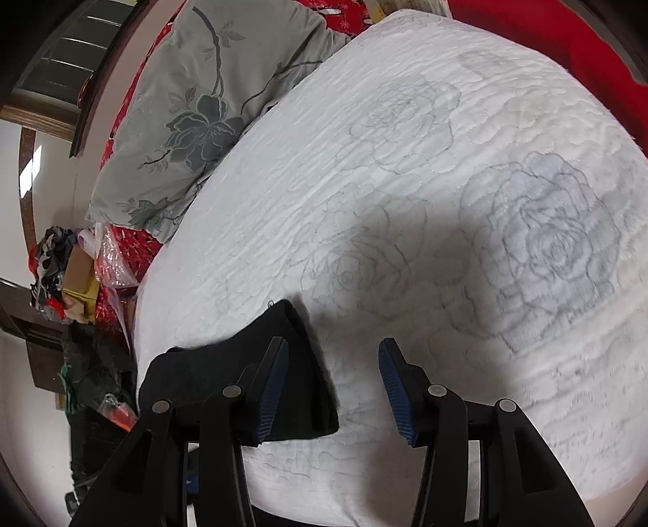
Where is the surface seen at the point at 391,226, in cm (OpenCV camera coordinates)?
(3.9, -3.4, 15.2)

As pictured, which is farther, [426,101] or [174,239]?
[174,239]

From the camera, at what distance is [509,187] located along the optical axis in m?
0.107

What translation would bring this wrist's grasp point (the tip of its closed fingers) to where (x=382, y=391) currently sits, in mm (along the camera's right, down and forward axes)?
(30, 30, 6)

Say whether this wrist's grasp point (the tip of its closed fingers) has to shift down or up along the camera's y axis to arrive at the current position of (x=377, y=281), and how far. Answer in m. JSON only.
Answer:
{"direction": "up", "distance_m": 0.035}

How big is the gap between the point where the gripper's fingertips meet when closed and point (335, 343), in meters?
0.036

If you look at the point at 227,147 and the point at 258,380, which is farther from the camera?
the point at 227,147

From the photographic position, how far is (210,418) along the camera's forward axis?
0.203ft

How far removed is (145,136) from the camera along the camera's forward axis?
29.9cm

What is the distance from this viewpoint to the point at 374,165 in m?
0.170

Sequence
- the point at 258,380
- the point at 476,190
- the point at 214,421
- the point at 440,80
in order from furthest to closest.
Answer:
the point at 440,80 > the point at 476,190 > the point at 258,380 > the point at 214,421

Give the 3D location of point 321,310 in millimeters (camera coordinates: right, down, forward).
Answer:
(-6, 22, 177)

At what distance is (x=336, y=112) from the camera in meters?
0.215

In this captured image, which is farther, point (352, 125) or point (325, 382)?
point (352, 125)

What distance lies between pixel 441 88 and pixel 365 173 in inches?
4.03

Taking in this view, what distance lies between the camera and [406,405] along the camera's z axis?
77 millimetres

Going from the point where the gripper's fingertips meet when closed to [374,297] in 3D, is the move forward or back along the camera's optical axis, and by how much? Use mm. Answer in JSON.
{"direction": "forward", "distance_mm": 23}

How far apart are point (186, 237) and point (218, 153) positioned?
6.92 inches

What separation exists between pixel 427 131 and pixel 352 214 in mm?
85

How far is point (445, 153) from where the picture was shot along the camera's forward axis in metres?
0.135

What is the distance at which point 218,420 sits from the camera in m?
0.062

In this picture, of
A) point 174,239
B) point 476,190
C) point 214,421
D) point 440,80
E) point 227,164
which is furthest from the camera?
point 174,239

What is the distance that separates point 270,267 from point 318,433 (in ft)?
0.473

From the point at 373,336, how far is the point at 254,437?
9.9 centimetres

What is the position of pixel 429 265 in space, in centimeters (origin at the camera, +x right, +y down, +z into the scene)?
(5.6, -0.8, 13.3)

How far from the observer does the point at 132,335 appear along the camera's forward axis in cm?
72.0

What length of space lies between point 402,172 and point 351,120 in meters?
0.091
